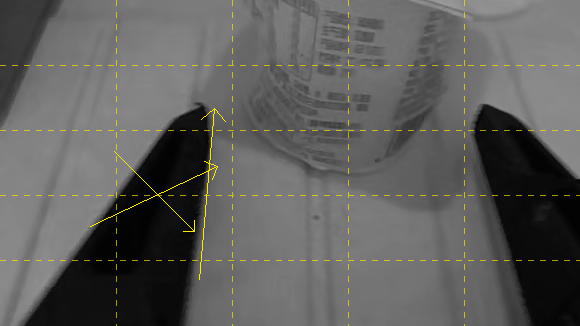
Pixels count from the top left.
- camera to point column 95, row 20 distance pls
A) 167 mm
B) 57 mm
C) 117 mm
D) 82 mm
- A) 167 mm
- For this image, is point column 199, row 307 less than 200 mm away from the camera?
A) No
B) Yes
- B) Yes
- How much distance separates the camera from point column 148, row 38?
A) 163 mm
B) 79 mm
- A) 163 mm
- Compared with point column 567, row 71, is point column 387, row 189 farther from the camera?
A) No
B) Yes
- A) No
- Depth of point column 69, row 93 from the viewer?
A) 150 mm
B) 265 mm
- A) 150 mm
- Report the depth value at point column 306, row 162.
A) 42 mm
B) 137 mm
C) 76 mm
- B) 137 mm
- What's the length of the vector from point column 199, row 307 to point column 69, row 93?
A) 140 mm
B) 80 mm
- B) 80 mm
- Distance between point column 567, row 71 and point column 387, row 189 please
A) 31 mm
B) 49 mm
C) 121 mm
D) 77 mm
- D) 77 mm
